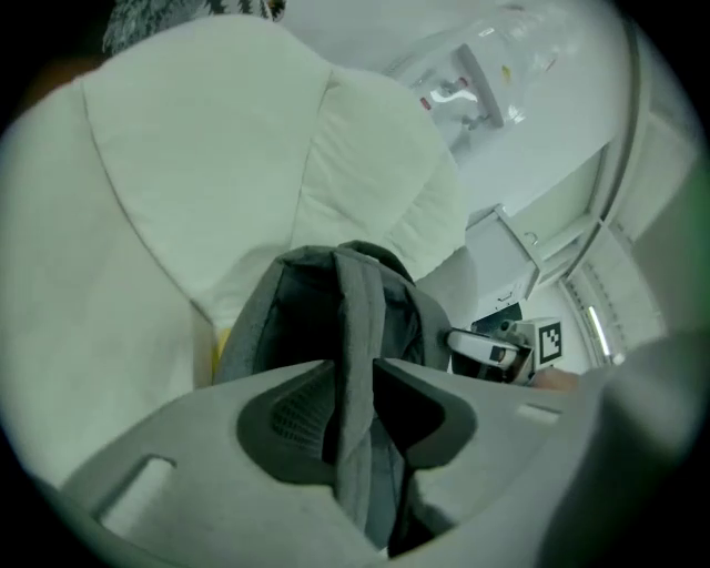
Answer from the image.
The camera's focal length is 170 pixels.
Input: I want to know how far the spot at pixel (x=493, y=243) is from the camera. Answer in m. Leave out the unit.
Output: 0.90
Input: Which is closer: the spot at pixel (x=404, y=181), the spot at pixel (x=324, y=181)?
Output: spot at pixel (x=324, y=181)
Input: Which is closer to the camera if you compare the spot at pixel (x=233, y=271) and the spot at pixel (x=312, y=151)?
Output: spot at pixel (x=312, y=151)
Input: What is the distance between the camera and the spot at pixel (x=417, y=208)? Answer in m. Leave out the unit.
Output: 0.30
